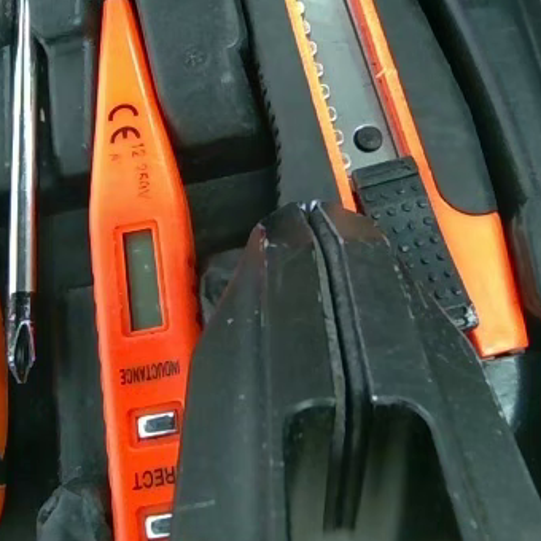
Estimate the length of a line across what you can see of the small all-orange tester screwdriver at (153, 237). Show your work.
Actual size ≈ 1.7 cm
Edges: (90, 242), (192, 235)
Size in the image = √((192 - 90)² + (242 - 235)²) = 102 px
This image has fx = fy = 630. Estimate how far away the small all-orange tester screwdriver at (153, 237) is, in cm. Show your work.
Depth = focal length · actual size / size in the image = 630 · 1.7 / 102 = 10.5 cm
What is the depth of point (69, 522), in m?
0.095
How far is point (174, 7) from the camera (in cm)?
12.3
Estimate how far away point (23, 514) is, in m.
0.106
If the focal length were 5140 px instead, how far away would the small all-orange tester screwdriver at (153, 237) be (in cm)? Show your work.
Depth = focal length · actual size / size in the image = 5140 · 1.7 / 102 = 85.7 cm
